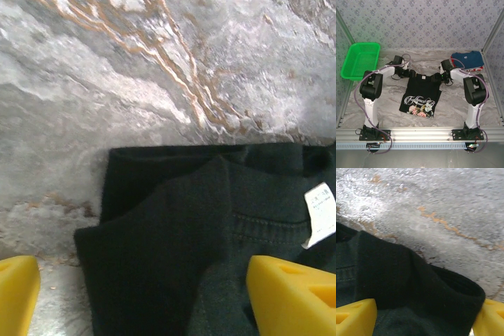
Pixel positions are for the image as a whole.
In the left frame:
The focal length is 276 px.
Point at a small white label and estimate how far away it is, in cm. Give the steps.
Pixel: (321, 213)
Edge pixels: (319, 241), (322, 182)
Span in the image = sqrt((322 - 319)^2 + (241 - 182)^2) = 59 px
Real span: about 2.9 cm
Distance from the camera = focal length * real span / span in the image = 276 * 2.9 / 59 = 13.6 cm
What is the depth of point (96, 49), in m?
0.106
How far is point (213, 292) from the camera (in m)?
0.096
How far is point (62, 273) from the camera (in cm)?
10.1
